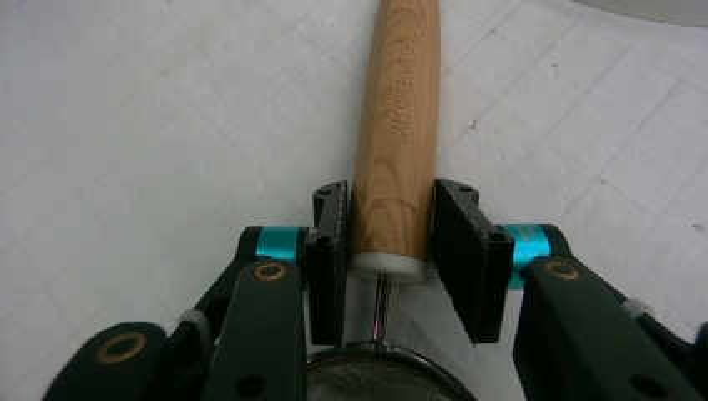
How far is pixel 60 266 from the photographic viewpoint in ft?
0.370

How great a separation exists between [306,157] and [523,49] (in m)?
0.085

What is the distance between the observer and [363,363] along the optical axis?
0.078 meters

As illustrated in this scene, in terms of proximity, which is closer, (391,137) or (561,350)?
(561,350)

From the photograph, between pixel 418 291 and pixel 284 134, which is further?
pixel 284 134

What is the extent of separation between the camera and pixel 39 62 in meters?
0.142

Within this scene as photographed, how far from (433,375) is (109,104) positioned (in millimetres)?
141

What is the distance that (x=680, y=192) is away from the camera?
105mm

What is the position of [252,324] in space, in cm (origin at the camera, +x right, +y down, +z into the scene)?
(-1.5, 1.8, 5.3)

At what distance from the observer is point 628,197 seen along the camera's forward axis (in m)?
0.106

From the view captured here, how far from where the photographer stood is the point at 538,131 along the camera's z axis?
11.6 cm

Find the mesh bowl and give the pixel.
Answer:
(379, 378)

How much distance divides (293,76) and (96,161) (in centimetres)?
7.4

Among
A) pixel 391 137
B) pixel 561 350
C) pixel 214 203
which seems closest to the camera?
pixel 561 350

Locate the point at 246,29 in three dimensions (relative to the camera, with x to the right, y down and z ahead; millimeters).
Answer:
(-42, -66, 140)

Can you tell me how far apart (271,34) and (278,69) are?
17 mm

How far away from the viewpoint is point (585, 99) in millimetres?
118

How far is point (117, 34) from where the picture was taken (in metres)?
0.144
